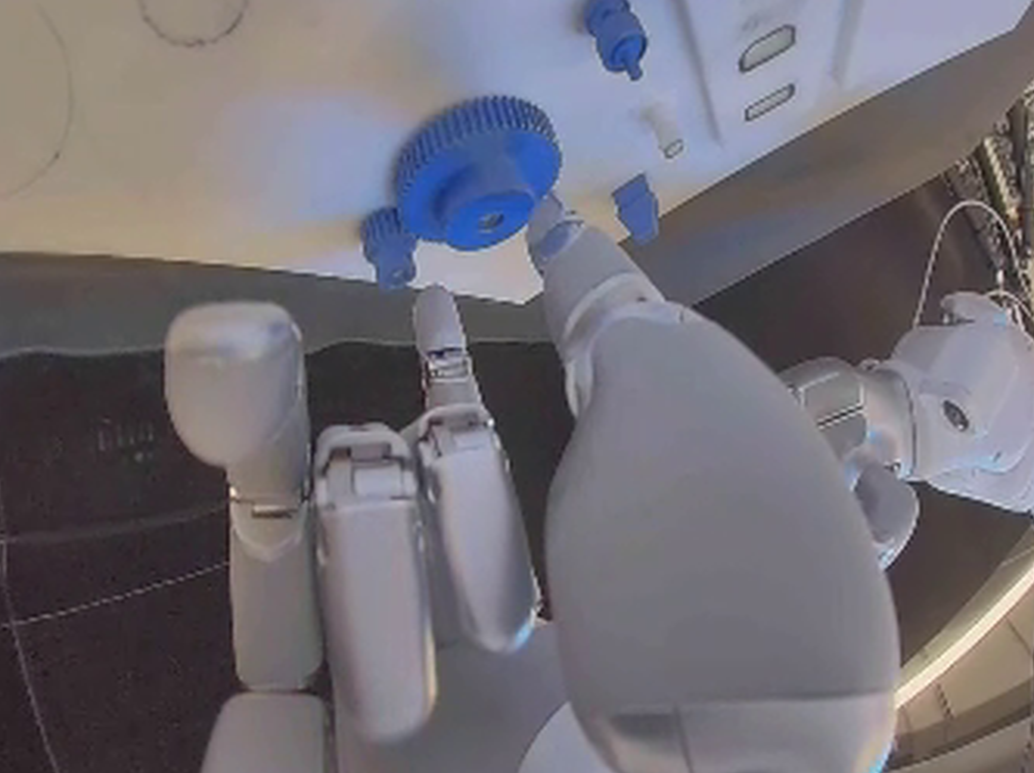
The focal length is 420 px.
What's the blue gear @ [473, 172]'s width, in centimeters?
About 5.5 centimeters.
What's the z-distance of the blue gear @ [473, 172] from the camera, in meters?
Roughly 0.124 meters from the viewpoint.
